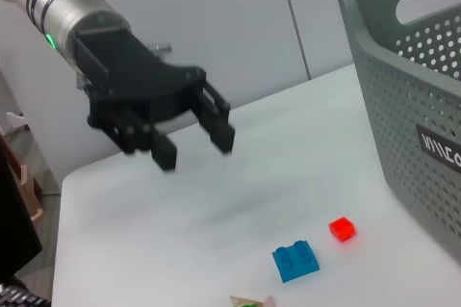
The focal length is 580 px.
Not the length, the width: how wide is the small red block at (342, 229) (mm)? Looks like 19 mm.
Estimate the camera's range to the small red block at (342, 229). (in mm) Its depth is about 490 mm.
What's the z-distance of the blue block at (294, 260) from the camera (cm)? Close to 47.7 cm.
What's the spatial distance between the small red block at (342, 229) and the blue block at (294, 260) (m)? Around 0.048 m, point to point.
